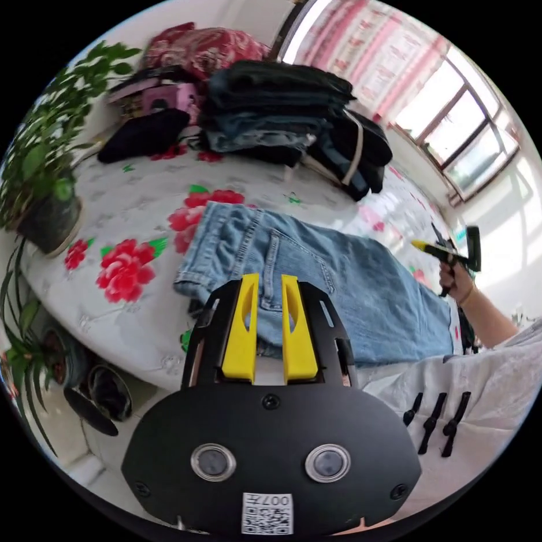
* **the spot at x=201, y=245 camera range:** 301 mm
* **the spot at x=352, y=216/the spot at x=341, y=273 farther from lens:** the spot at x=352, y=216
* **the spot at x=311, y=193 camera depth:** 572 mm
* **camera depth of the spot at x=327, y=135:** 485 mm
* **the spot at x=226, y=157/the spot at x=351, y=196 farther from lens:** the spot at x=351, y=196
